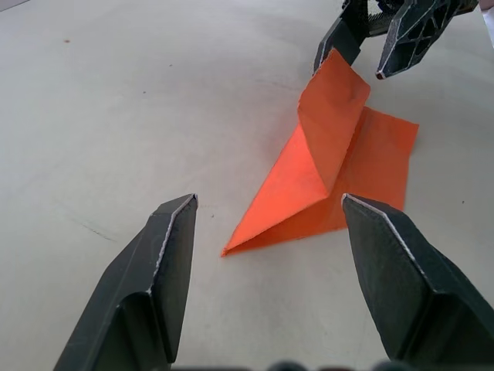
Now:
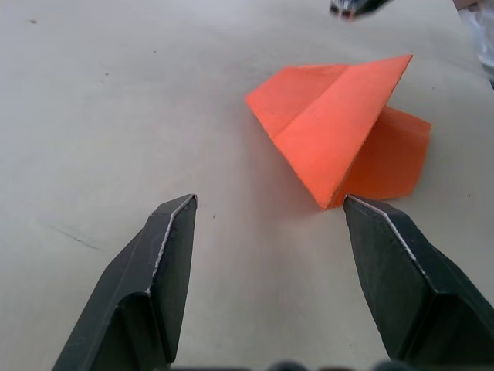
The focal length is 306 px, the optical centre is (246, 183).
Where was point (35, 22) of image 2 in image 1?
[68, 41]
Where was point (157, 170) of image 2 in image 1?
[167, 173]
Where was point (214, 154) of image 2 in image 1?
[220, 159]
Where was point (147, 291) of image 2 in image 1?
on the gripper
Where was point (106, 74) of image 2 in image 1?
[128, 86]
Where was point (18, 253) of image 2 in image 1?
[49, 242]
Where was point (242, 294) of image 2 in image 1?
[236, 284]
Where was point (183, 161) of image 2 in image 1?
[191, 165]
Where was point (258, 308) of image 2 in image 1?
[250, 297]
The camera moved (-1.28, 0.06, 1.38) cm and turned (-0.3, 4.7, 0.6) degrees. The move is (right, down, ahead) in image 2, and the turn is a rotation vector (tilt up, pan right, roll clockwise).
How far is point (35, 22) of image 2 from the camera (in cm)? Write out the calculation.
Same point in image 1: (68, 41)
Lens distortion: small
With the camera's turn undone = (68, 41) rotated by (0.3, -4.7, -0.6) degrees = (31, 33)
Shift in y = 33 - 22 = 11 px
Pixels from centre = 33 - 183 = -150 px
Depth = (focal length · move down - pixels from centre · move ahead) / shift = (306 · 0.06 - (-150) · 1.38) / 11 = (18.36 - (-207)) / 11 = 225.36 / 11 = 20.5 cm
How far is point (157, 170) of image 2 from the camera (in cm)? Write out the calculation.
Same point in image 1: (167, 173)
Lens distortion: small
With the camera's turn undone = (167, 173) rotated by (0.3, -4.7, -0.6) degrees = (139, 172)
Shift in x = 139 - 157 = -18 px
Pixels from centre = 139 - 246 = -107 px
Depth = (focal length · move right - pixels from centre · move ahead) / shift = (306 · (-1.28) - (-107) · 1.38) / (-18) = (-391.68 - (-147.66)) / (-18) = -244.02 / (-18) = 13.6 cm
